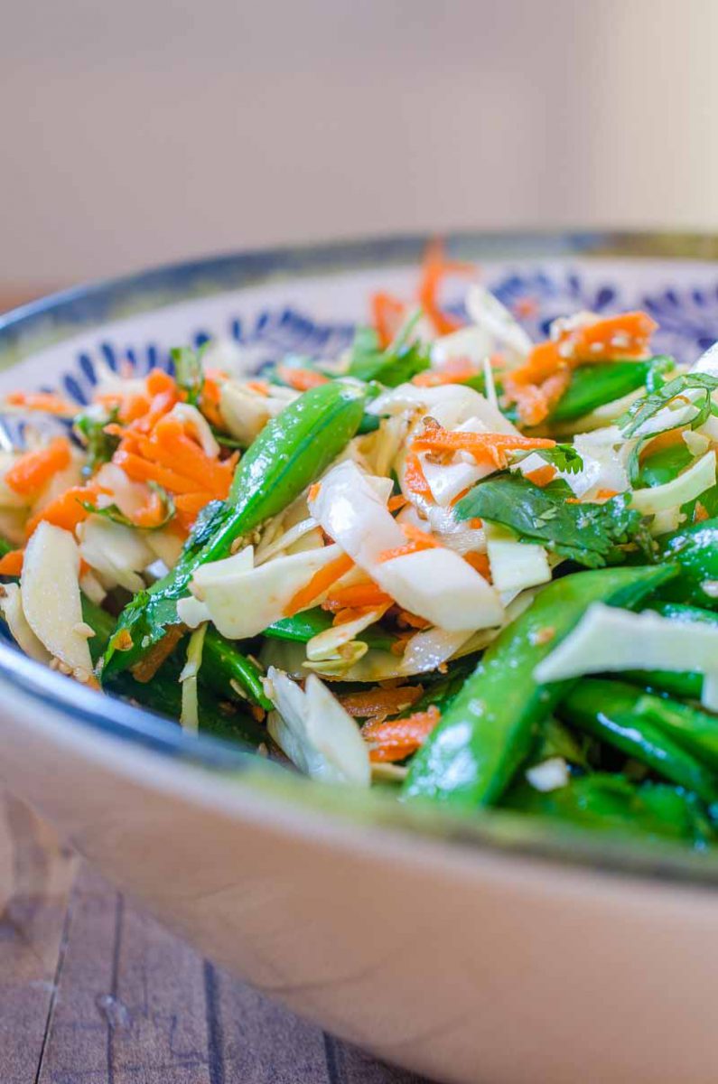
Q: Need the closer of the cilantro leaf at (x=557, y=519) and the shredded carrot at (x=571, y=354) to the camera.
A: the cilantro leaf
Q: please estimate depth for the orange carrot shred at (x=381, y=700)
In centimeters, please.
A: 29.2 cm
Q: distance camera the green snap pea pod at (x=244, y=506)
In centimeters, please.
A: 31.5 cm
Q: Estimate the distance between the camera and the sliced cabbage at (x=405, y=573). In centimeters, please.
A: 28.2 cm
Q: Which one is more distant from the lens: the surface at (x=127, y=931) or the surface at (x=599, y=690)?
A: the surface at (x=127, y=931)
Q: Looking at this photo, what's the depth of the surface at (x=382, y=559) (centimeters)?
A: 28.8 cm
Q: How much distance separates the camera from the surface at (x=55, y=329) (centimeters)?
A: 41.3 cm
